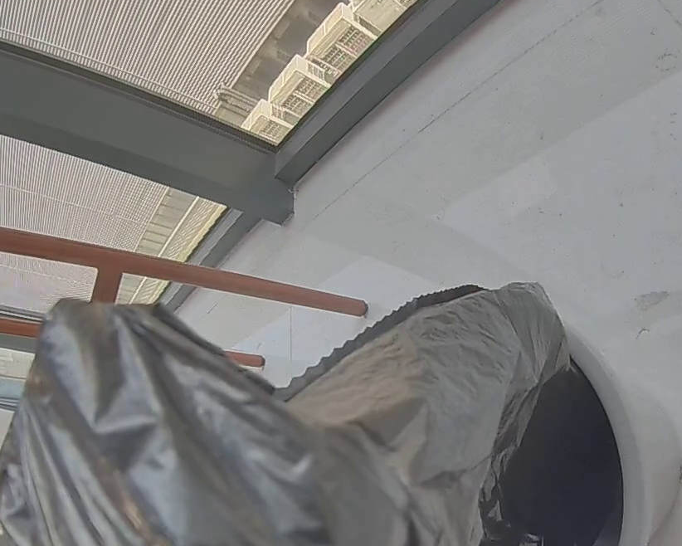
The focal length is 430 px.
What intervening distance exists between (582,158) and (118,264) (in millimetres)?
552

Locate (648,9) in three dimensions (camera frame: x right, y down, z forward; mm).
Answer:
(358, -326, 405)

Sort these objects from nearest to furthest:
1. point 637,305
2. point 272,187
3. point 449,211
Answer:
point 637,305 → point 449,211 → point 272,187

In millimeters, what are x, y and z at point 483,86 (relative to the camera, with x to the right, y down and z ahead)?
(209, -283, 608)

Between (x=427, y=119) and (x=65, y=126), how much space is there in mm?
581

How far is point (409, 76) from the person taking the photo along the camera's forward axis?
77.1 cm

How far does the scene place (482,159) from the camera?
57.1 cm

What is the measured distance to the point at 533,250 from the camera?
0.474 meters

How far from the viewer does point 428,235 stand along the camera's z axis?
0.614m

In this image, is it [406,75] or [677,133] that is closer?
[677,133]

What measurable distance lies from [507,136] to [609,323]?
0.288 meters

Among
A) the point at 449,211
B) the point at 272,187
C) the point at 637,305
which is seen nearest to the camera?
the point at 637,305

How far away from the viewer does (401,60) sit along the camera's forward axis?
29.66 inches

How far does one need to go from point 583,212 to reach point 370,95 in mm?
515

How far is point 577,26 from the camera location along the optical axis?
488 millimetres

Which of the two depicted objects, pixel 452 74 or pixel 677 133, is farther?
pixel 452 74

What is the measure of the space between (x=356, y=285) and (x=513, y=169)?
1.026 ft

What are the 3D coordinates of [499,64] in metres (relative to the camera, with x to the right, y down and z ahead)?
(0.230, -0.314, 0.591)

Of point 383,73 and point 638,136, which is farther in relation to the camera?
point 383,73

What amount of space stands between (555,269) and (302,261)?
533 mm

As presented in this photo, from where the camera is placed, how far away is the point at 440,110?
2.200ft

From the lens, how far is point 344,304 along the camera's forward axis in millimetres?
675

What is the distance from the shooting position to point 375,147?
0.786 m
